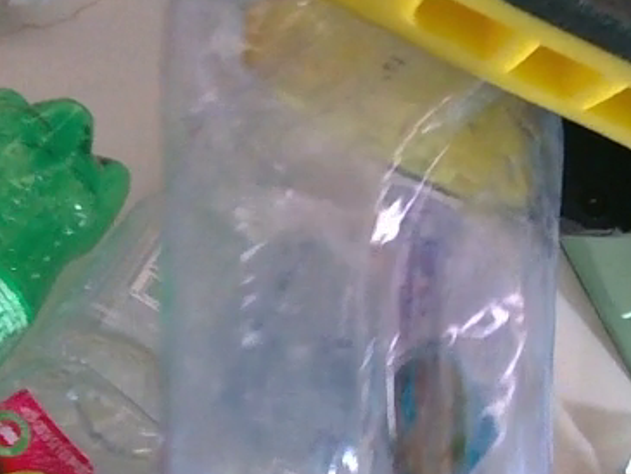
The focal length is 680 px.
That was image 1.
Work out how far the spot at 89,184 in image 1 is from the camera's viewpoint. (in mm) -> roughly 234 mm
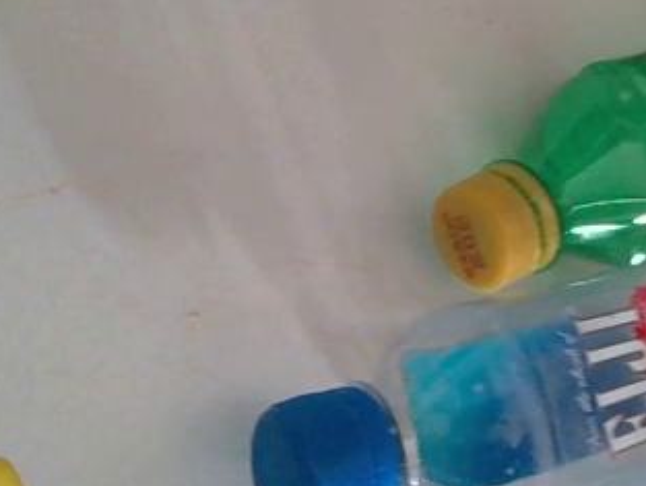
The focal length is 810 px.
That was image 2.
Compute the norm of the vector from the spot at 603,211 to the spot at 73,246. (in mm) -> roughly 133 mm
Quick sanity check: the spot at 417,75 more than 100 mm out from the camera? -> yes
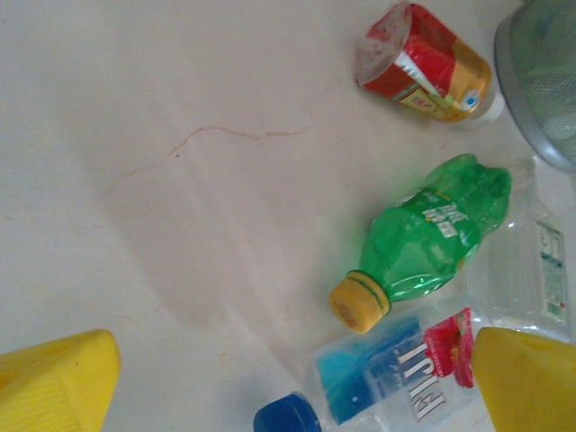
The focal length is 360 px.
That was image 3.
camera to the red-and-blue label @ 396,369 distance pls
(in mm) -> roughly 174 mm
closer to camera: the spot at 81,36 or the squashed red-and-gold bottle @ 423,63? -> the spot at 81,36
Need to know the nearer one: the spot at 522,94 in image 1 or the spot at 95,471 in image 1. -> the spot at 522,94 in image 1
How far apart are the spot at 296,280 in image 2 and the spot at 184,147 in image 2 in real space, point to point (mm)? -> roughly 44 mm
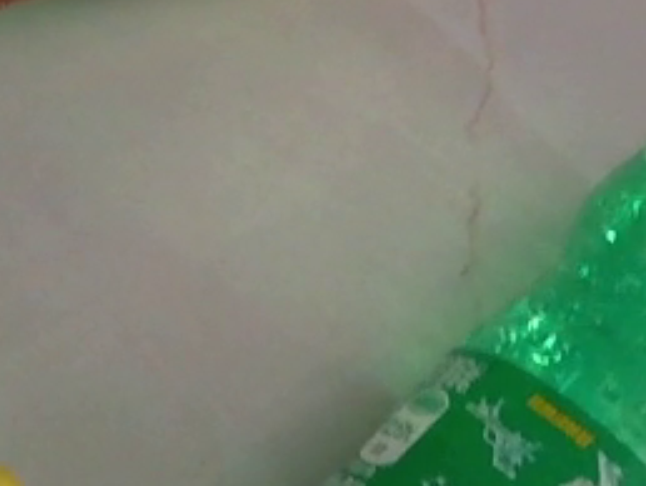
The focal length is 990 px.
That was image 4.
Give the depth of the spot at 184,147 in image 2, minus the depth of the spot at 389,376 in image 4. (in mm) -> 28 mm
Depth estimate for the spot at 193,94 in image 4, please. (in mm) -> roughly 180 mm
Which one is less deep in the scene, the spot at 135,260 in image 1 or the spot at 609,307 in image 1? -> the spot at 135,260 in image 1
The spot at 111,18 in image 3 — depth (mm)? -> roughly 197 mm
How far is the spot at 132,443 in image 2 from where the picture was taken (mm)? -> roughly 189 mm
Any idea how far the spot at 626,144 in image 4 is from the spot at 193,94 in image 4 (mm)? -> roughly 89 mm
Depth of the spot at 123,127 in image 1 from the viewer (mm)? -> roughly 323 mm
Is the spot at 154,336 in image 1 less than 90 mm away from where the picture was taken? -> no
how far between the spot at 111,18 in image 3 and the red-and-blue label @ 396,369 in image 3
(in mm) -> roughly 243 mm
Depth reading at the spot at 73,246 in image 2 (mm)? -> roughly 191 mm
